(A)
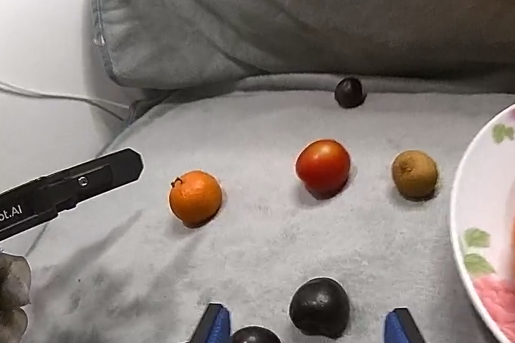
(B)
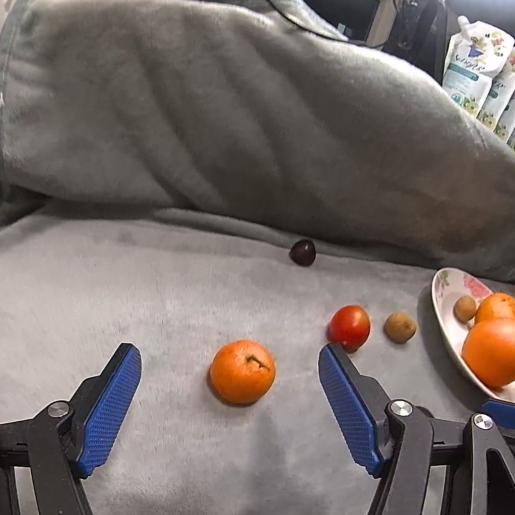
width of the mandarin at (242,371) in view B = 4.0 centimetres
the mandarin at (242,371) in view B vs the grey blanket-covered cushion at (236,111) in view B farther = the grey blanket-covered cushion
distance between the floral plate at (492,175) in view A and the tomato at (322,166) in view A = 9.6 centimetres
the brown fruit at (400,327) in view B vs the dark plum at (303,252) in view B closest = the brown fruit
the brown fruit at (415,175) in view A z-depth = 19.1 centimetres
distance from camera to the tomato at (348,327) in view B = 20.5 centimetres
